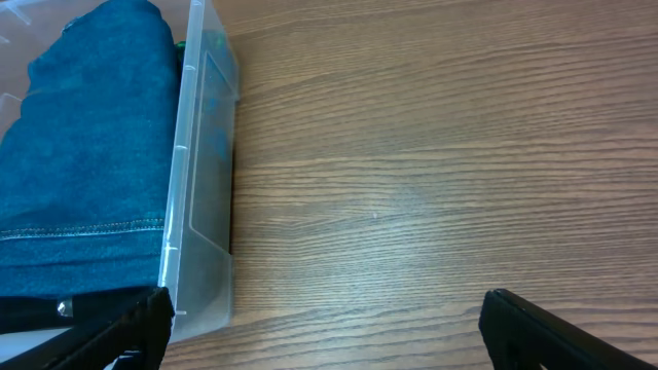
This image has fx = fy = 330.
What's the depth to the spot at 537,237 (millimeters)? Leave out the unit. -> 315
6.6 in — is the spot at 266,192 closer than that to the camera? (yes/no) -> No.
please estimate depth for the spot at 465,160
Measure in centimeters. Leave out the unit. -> 35.6
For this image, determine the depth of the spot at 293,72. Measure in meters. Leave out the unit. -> 0.444
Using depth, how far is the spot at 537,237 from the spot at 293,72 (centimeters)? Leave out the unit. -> 34.1
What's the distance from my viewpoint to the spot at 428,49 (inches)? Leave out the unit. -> 16.4
